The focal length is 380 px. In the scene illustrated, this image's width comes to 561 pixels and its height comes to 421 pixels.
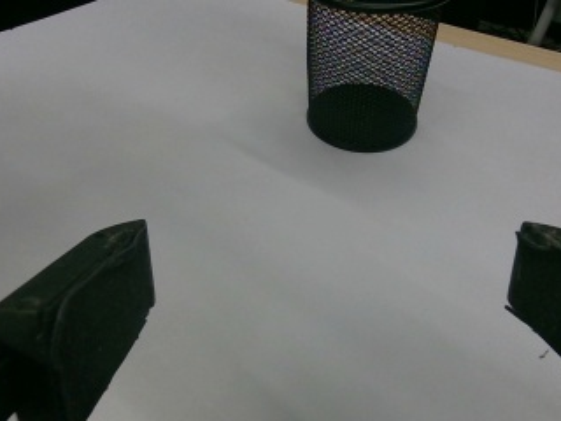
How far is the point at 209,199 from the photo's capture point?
23.9cm

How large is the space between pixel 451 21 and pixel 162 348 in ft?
5.600

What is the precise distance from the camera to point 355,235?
215 millimetres

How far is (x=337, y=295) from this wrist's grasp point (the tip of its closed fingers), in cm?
8.8

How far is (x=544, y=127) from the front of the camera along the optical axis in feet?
0.902

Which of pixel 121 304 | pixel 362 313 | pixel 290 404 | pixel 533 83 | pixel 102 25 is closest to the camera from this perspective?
pixel 121 304

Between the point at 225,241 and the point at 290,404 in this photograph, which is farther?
the point at 225,241

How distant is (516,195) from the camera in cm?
23.0

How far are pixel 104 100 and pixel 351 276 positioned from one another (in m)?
0.254

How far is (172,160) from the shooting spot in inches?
10.45

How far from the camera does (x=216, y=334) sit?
0.591ft

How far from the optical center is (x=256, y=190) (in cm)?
24.3

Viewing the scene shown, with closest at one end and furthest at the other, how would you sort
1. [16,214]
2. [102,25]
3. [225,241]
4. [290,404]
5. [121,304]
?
[121,304] < [290,404] < [225,241] < [16,214] < [102,25]

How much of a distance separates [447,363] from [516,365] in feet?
0.099

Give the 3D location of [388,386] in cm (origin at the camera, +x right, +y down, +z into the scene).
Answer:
(4.6, 7.5, 16.0)

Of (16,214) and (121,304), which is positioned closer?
(121,304)

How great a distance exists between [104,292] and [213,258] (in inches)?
5.62

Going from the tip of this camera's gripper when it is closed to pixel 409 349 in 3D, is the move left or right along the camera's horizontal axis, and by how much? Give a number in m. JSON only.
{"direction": "right", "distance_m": 0.045}

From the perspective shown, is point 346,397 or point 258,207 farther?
point 258,207

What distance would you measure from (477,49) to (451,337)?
337mm

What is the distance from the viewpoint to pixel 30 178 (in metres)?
0.259

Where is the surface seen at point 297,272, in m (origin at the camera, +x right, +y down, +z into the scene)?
(0.009, 0.033, 0.200)

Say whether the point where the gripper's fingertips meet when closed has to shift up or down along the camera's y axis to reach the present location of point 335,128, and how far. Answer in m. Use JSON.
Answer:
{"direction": "up", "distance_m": 0.062}

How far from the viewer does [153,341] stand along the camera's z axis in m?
0.179

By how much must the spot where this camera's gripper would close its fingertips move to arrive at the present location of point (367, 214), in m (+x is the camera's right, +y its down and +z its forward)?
(0.039, -0.004, 0.113)

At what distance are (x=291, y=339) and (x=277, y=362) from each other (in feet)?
0.040

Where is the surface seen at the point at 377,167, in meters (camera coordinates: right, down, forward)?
(0.065, -0.029, 0.253)
